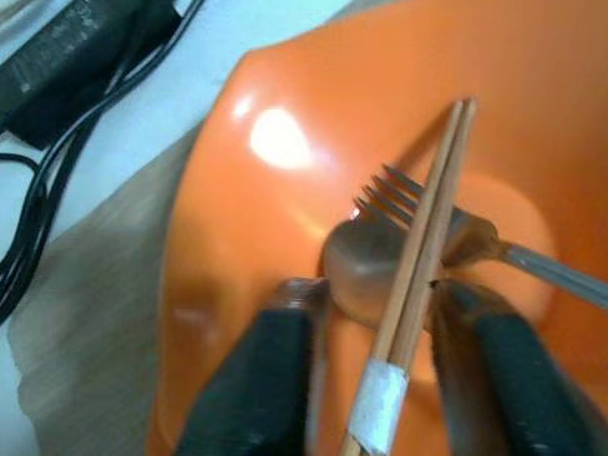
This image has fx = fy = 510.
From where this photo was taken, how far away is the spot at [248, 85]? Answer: About 7.9in
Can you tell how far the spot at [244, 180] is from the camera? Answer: About 7.8in
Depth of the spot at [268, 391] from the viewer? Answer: About 2.5in
